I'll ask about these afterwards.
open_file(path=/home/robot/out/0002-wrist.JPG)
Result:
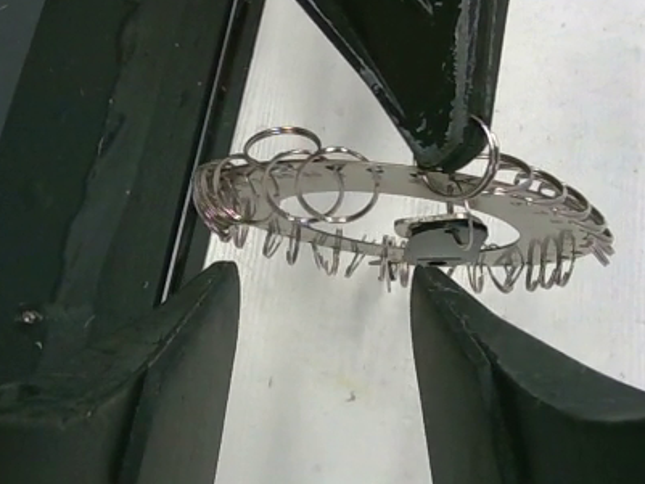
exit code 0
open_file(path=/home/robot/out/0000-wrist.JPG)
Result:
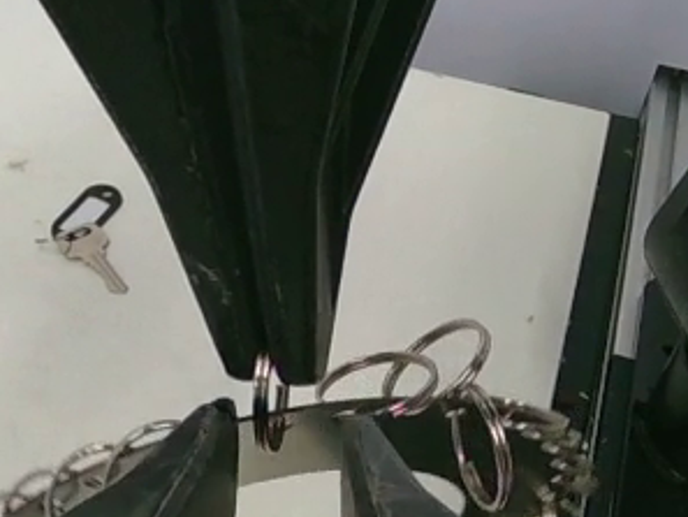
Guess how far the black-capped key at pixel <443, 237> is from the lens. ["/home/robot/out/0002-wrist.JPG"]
169 millimeters
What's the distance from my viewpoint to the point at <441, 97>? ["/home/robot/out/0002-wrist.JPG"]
149 millimeters
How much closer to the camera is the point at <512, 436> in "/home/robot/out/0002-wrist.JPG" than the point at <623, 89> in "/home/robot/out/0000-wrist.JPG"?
565 millimeters
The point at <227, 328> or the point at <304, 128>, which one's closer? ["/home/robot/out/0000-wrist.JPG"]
The point at <304, 128>
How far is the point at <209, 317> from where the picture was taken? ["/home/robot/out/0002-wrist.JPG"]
119 millimeters
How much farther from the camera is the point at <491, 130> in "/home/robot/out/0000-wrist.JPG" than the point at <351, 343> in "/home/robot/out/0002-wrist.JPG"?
176 millimeters
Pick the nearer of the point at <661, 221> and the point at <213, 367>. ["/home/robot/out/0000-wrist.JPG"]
The point at <661, 221>
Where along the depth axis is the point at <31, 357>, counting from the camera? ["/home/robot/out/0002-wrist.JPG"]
402 millimeters
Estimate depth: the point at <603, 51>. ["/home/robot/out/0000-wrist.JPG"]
625 millimeters
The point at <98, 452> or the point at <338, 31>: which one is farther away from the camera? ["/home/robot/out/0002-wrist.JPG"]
The point at <338, 31>
